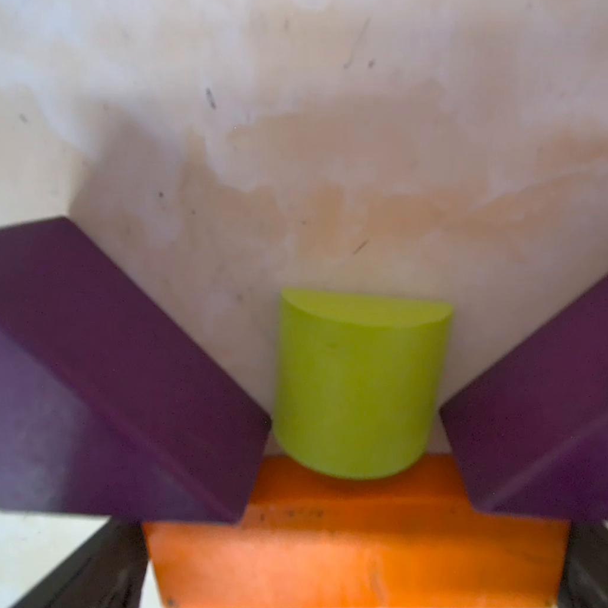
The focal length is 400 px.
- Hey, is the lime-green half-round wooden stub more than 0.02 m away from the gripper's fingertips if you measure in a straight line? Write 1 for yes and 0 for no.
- 1
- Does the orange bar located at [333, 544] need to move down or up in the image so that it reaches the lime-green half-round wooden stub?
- up
